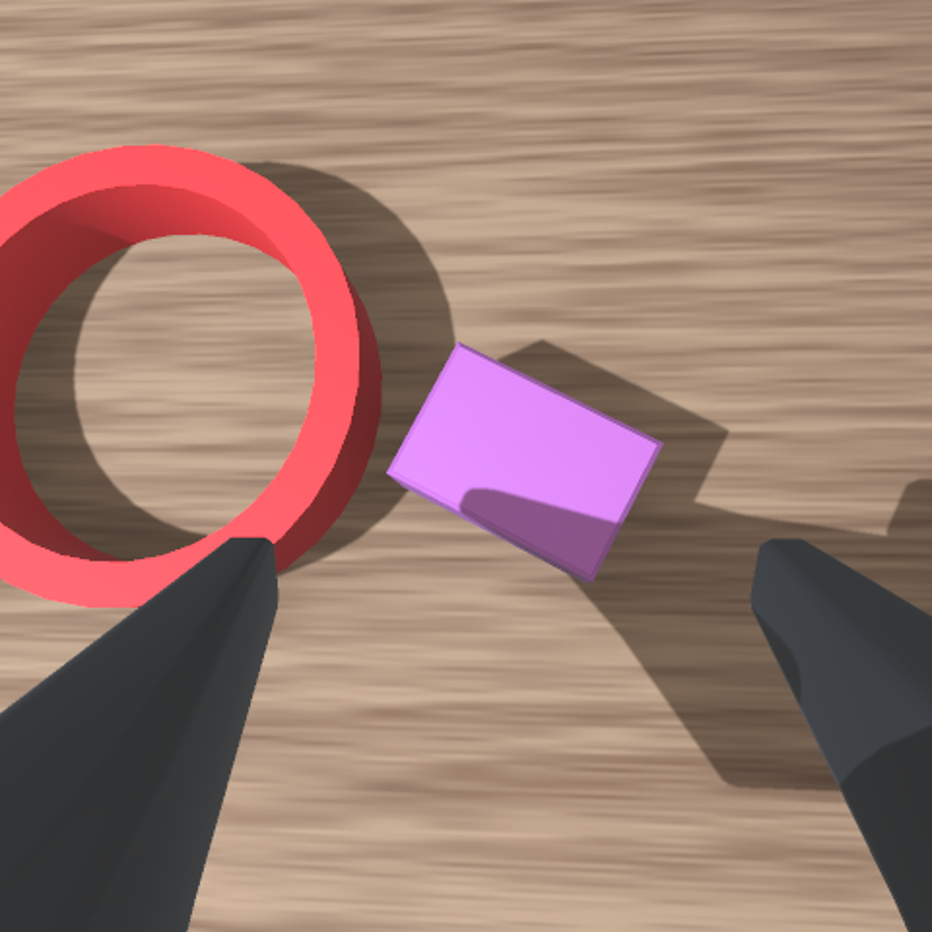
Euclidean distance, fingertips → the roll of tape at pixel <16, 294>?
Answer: Looks like 133 mm.
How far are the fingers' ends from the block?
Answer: The block is 39 mm away.
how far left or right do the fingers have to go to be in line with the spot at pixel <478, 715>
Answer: About 4 mm to the left, I think.
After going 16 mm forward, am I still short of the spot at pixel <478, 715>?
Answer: Yes
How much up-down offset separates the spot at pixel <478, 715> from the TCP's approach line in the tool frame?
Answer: Approximately 55 mm down.
